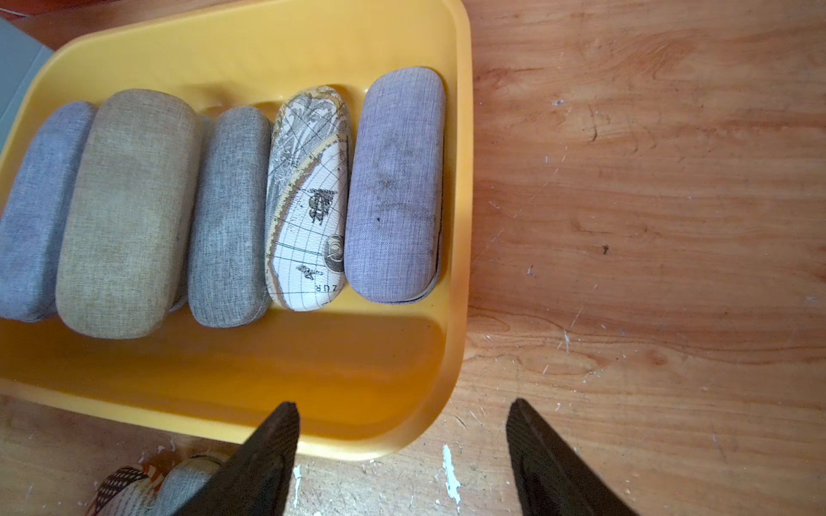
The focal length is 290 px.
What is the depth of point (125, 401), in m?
0.15
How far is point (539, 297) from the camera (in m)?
0.19
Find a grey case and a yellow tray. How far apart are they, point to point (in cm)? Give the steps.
Grey case: pixel (394, 207), depth ≈ 17.9 cm
Yellow tray: pixel (365, 362), depth ≈ 20.0 cm
Gap across the image ≈ 9.9 cm
Depth gap = 20.0 − 17.9 = 2.1 cm
Distance = √(gap across the image² + depth gap²) = √(9.9² + 2.1²) = 10.1 cm
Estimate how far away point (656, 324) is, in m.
0.17
